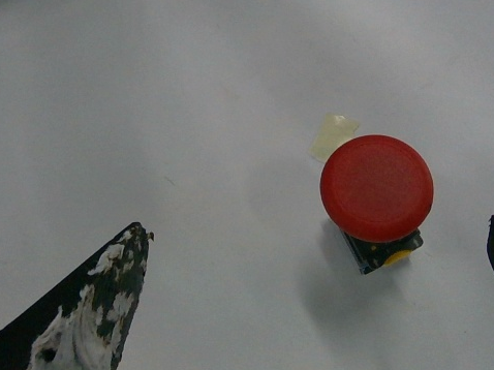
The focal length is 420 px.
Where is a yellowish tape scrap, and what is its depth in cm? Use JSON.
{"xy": [333, 134], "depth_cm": 23.4}
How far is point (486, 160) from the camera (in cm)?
21.4
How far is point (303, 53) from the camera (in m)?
0.265
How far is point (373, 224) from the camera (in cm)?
13.5
